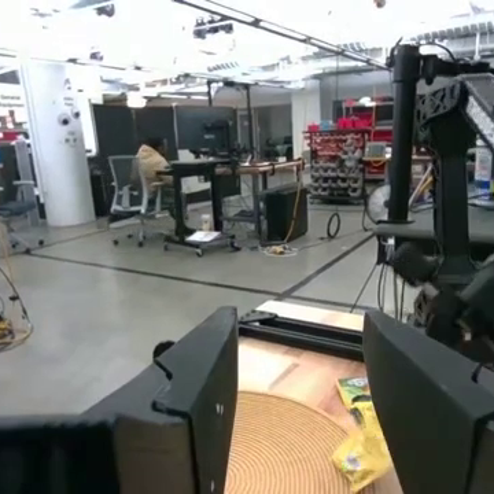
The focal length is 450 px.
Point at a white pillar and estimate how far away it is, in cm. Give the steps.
Location: (50, 100)
Edges: (49, 64), (74, 224)
Size in the image = sqrt((74 - 49)**2 + (224 - 64)**2) = 162 px
Real size ~ 207.8 cm
Distance from the camera = focal length * real size / size in the image = 450 * 207.8 / 162 = 577.2 cm
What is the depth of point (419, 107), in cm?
63.9
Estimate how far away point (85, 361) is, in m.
2.597
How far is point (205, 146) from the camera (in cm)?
454.9
